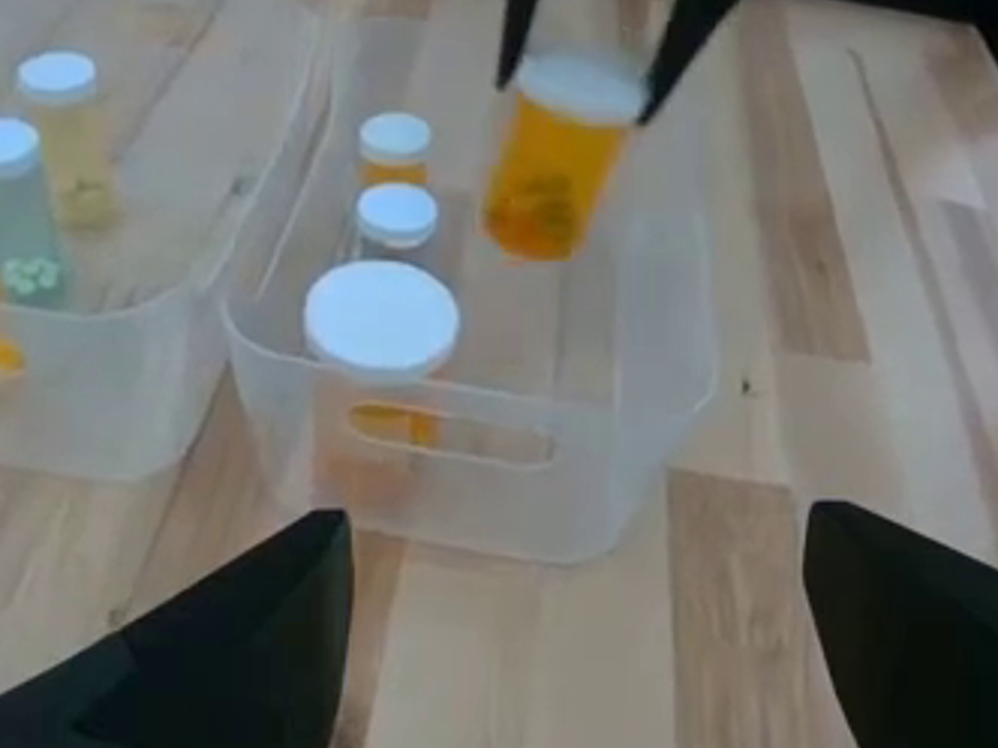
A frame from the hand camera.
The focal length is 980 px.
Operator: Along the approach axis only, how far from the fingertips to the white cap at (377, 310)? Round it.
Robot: 18 cm
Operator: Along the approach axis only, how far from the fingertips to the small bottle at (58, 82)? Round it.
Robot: 27 cm
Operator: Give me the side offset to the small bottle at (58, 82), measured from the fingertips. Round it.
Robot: 16 cm left
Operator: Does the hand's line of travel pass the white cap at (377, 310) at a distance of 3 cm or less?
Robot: No
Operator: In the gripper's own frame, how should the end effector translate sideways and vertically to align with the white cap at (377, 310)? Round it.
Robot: 4 cm left, 2 cm down
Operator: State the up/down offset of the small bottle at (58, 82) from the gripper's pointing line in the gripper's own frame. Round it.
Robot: 4 cm up
